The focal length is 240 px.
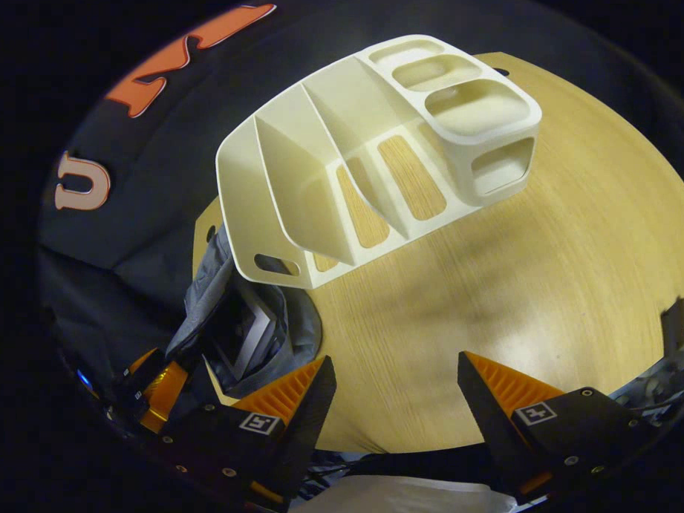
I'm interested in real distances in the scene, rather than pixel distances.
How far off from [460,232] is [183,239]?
3.188 feet

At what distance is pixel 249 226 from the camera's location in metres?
0.31

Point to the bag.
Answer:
(209, 289)

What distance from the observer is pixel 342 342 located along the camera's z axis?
12.07 inches

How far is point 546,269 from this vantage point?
0.596ft

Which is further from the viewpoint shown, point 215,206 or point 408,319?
point 215,206

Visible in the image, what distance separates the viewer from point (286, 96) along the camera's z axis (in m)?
0.24

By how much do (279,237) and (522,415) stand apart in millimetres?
361

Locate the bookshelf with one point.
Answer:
(369, 156)

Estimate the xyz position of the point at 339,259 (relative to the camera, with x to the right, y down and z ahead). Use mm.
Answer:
(-4, 4, 298)

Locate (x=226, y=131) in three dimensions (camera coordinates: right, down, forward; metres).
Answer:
(-0.290, -0.330, 0.437)

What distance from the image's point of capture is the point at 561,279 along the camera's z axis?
6.63 inches

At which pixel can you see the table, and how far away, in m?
[539,289], 0.183 m

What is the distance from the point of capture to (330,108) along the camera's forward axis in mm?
276

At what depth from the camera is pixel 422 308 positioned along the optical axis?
25.5 cm

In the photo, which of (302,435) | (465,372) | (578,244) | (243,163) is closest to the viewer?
(302,435)

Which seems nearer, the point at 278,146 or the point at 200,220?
the point at 278,146

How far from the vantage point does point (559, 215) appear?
0.18 meters

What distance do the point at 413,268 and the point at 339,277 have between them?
107 millimetres

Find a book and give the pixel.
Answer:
(246, 335)

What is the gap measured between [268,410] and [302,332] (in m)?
0.23
